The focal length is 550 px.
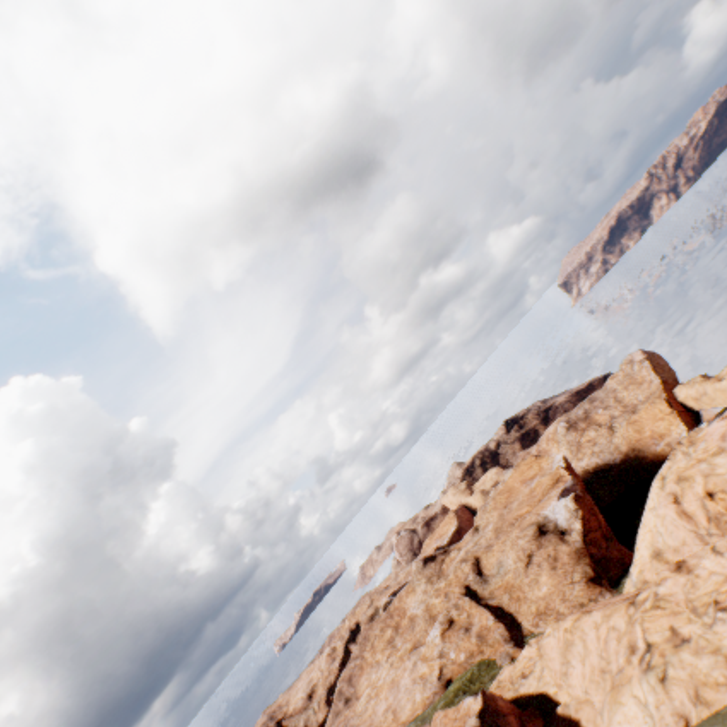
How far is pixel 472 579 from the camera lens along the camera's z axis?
47.5 meters

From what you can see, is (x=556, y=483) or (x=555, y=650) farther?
(x=556, y=483)

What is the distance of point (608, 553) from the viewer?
3799cm

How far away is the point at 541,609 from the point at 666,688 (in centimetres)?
2079

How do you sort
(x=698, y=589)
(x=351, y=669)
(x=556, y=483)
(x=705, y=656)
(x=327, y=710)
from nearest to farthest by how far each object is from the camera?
(x=705, y=656) < (x=698, y=589) < (x=556, y=483) < (x=351, y=669) < (x=327, y=710)

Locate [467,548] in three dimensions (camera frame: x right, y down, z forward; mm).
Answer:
(11123, 20164, 57451)

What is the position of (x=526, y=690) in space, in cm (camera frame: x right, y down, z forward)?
(836, 1698, 2705)

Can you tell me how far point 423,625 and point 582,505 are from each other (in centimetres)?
2058

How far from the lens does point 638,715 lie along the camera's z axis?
18643 mm

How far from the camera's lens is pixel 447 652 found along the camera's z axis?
41.3 m

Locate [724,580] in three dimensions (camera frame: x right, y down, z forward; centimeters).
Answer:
(1232, 757, 1865)

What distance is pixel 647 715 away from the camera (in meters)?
18.3

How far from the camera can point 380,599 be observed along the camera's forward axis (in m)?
74.6

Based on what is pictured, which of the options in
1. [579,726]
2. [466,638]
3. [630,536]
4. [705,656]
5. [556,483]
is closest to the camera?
[705,656]

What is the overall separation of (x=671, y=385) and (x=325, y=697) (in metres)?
57.4

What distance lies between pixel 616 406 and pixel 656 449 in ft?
40.2

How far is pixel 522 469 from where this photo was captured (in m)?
60.5

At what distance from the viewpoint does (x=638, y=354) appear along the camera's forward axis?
72.7 m

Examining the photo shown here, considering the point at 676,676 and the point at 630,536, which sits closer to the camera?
the point at 676,676

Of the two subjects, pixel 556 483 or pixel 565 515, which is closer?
pixel 565 515

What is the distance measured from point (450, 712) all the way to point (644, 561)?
12846mm

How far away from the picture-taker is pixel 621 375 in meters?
73.9

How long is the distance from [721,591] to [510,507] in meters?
38.5
